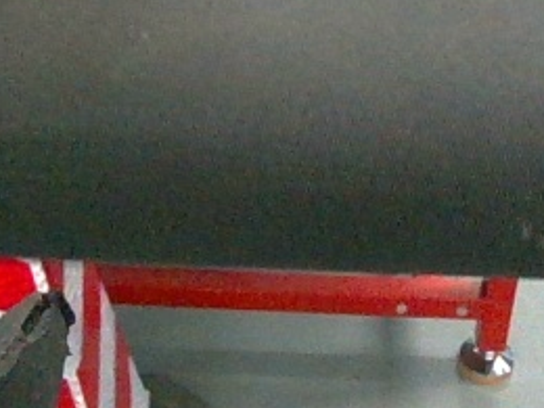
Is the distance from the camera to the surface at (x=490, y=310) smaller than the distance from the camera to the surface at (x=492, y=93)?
no
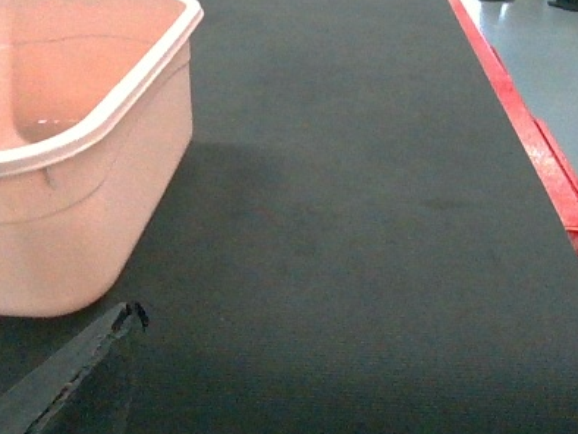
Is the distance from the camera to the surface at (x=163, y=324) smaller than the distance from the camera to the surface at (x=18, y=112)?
yes
